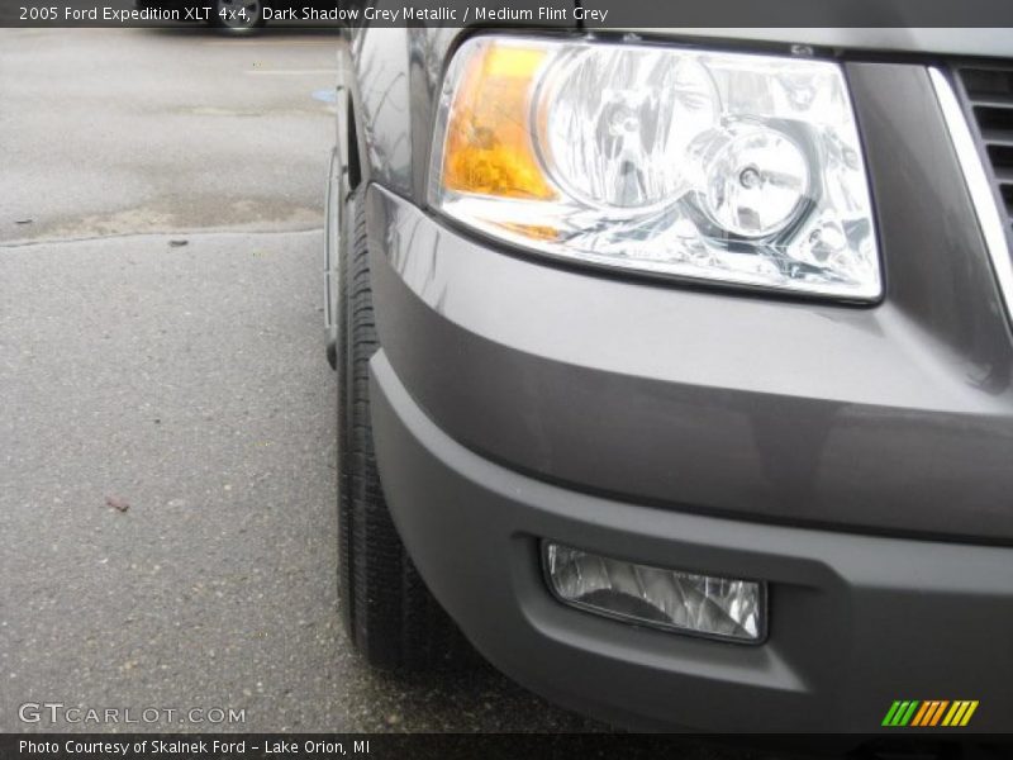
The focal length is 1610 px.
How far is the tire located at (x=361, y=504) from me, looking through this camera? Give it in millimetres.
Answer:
1913 mm
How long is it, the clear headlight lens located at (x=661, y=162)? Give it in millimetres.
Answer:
421 mm
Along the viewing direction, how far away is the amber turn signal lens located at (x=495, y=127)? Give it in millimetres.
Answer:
1581 mm
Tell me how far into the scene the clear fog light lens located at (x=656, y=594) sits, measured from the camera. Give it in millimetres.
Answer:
1560 mm
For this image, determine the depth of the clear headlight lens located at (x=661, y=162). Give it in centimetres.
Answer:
155.1 cm
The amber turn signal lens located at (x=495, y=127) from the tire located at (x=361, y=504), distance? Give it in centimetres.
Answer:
54.2 cm
